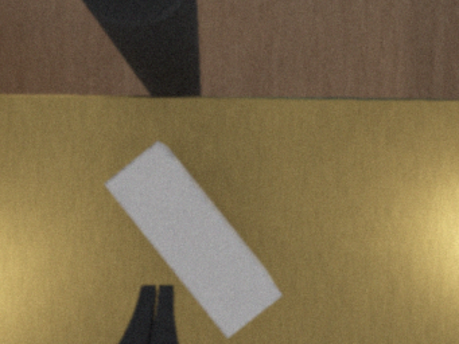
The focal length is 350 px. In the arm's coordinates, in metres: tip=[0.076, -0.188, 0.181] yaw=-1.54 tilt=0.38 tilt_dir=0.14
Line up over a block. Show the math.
Block: pixel (194, 238)
Where the gripper would land: (178, 238)
Error right in the image: about 0.010 m
Error up in the image: about 0.000 m
Image right, in the arm's axes = (cos(yaw), sin(yaw)) = (cos(-1.54), sin(-1.54)) = (0.031, -1.000)
Image up, in the arm's axes = (-sin(yaw), cos(yaw)) = (1.000, 0.031)
Move = error right * image right + error up * image up = 0.010 * (0.031, -1.000) + 0.000 * (1.000, 0.031) = (0.000, -0.010) m
Target = tip + move = (0.076, -0.188) + (0.000, -0.010) = (0.076, -0.198) m
Length of the move = sqrt(0.000^2 + (-0.010)^2) = 0.010 m
Already lined up (within 0.02 m)? 0.010 < 0.02, so yes
